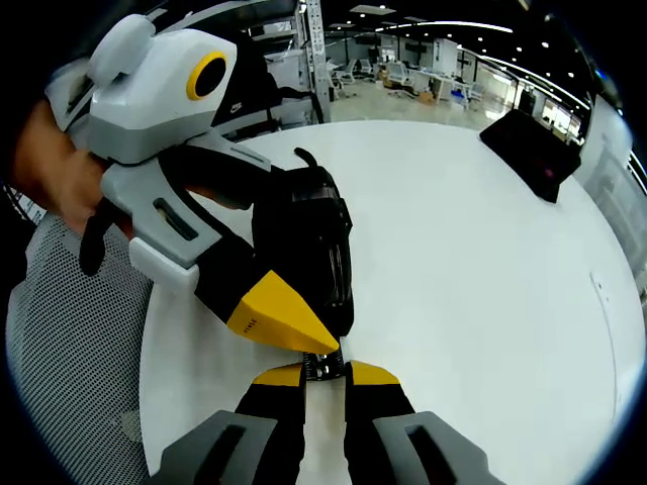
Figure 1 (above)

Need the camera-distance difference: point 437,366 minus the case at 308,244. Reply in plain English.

Point 437,366 is farther from the camera than the case at 308,244 by 2.2 centimetres.

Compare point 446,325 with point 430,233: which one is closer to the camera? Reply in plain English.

Of the two, point 446,325 and point 430,233, the one nearest the camera is point 446,325.

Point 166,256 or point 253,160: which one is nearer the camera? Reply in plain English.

Measured from the camera, the closer of point 166,256 and point 253,160 is point 166,256.

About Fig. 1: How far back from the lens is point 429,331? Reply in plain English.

The range from the camera to point 429,331 is 13.0 centimetres.

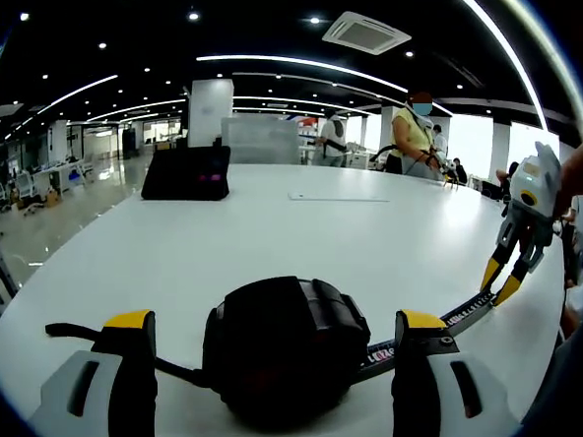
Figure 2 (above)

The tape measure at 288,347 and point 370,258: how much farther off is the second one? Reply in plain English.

Seen from the camera, point 370,258 lies further off than the tape measure at 288,347 by about 21.4 centimetres.

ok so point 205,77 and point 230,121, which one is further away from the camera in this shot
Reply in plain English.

Seen from the camera, of point 205,77 and point 230,121 the further one is point 205,77.

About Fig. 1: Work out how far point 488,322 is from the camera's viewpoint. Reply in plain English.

In camera coordinates, point 488,322 has a depth of 12.5 centimetres.

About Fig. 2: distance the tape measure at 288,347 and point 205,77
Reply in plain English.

Point 205,77 lies at a distance from the tape measure at 288,347 of about 585.3 centimetres.

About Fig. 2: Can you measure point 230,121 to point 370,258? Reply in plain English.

Going straight from point 230,121 to point 370,258 covers 110.0 centimetres.

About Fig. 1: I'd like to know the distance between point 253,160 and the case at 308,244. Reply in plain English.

The actual distance between point 253,160 and the case at 308,244 is close to 8.5 centimetres.

